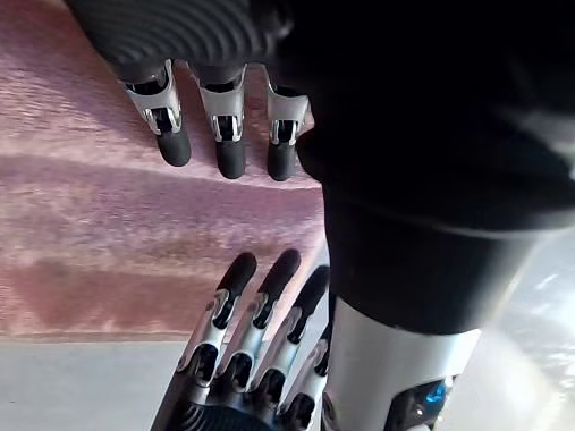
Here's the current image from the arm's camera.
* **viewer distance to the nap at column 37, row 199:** 7.7 inches
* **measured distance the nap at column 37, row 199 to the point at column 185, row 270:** 3.6 inches
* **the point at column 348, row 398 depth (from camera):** 4.1 inches
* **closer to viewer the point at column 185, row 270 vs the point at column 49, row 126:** The point at column 49, row 126
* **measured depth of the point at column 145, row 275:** 9.2 inches
